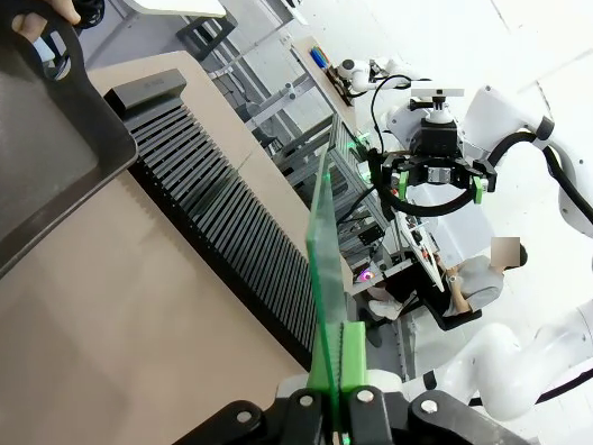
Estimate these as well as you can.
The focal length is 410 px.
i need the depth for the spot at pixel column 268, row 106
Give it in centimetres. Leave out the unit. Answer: 218
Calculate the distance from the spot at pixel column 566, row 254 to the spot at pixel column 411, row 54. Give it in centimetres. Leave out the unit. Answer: 238
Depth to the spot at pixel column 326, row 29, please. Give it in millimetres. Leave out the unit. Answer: 3450
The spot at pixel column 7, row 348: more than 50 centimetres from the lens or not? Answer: no
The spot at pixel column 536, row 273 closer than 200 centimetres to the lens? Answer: no
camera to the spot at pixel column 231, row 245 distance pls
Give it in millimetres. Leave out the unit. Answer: 504
